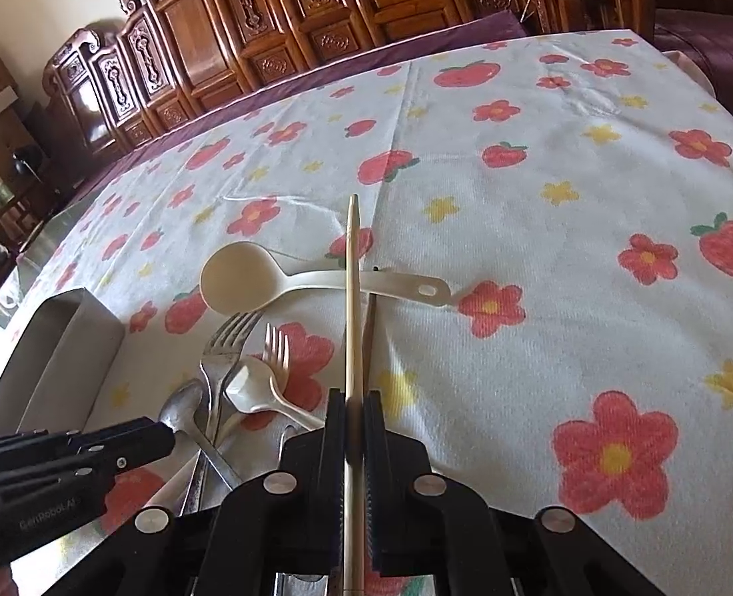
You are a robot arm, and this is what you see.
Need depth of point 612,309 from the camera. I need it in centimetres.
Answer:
17.5 cm, roughly.
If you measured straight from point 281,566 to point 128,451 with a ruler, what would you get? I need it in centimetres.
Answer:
roughly 13.6 cm
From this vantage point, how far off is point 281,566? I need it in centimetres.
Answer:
About 6.4 cm from the camera.
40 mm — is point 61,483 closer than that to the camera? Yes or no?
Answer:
No.
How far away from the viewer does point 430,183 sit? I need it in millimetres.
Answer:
Point 430,183 sits about 293 mm away.
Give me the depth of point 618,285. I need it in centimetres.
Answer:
About 18.2 cm from the camera.
